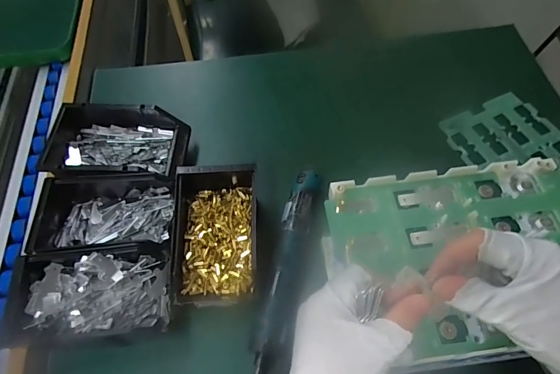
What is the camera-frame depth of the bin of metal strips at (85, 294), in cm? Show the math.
Edges: (6, 306), (168, 287)
Physical size across the view ≈ 19.3 cm
Apparent size = √((168 - 6)² + (306 - 287)²) = 163 px
Focal length ≈ 370 px
Depth = focal length · physical size / apparent size = 370 · 19.3 / 163 = 43.8 cm
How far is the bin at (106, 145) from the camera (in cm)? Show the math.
Edges: (46, 142), (189, 142)
Physical size across the view ≈ 20.7 cm
Apparent size = 189 - 46 = 143 px
Depth = focal length · physical size / apparent size = 370 · 20.7 / 143 = 53.6 cm
